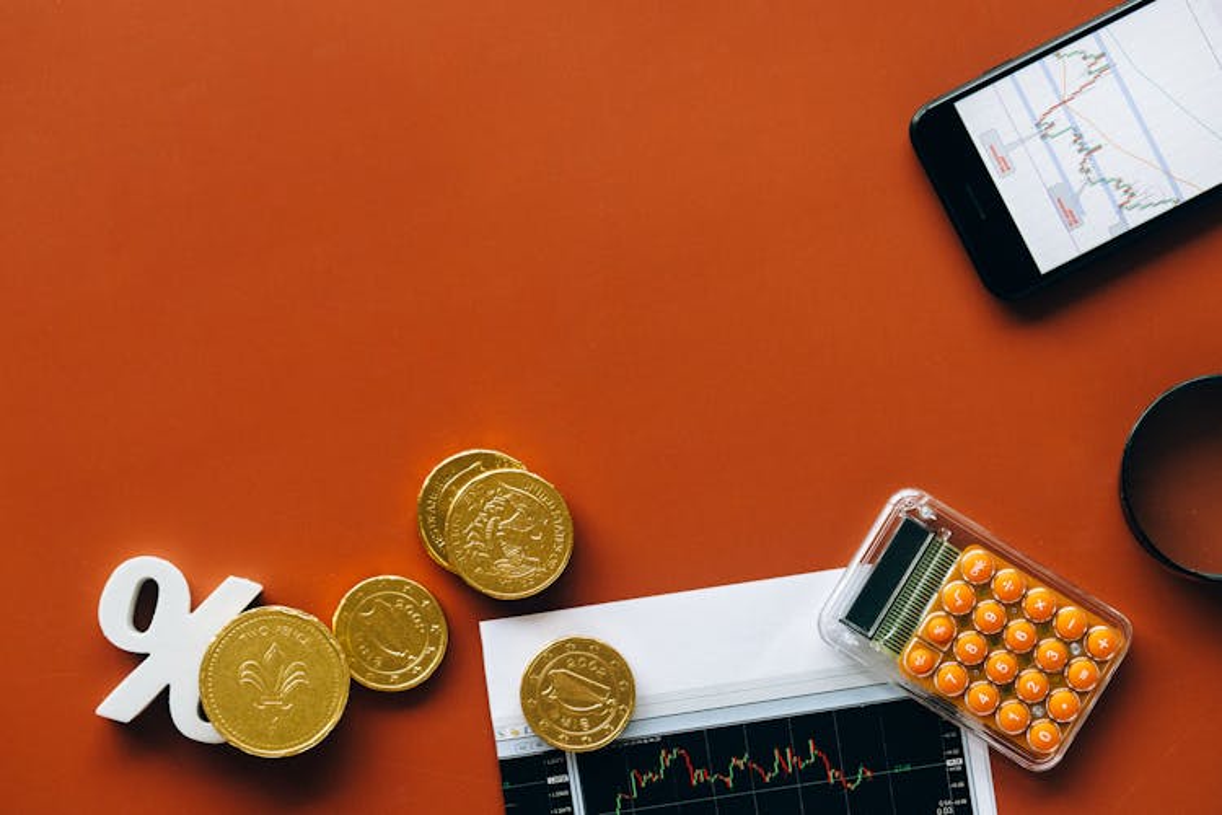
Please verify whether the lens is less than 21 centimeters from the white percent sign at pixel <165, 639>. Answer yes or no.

No.

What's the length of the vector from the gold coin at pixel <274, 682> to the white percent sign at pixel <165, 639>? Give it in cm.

Approx. 3.9 centimeters.

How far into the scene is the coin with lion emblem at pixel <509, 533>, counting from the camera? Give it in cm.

Approx. 50.7 centimeters.

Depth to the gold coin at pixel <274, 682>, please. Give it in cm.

Approx. 50.4 centimeters.

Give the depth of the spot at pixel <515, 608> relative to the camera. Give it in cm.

Approx. 51.9 centimeters.

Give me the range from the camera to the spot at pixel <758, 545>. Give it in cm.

Approx. 51.8 centimeters.

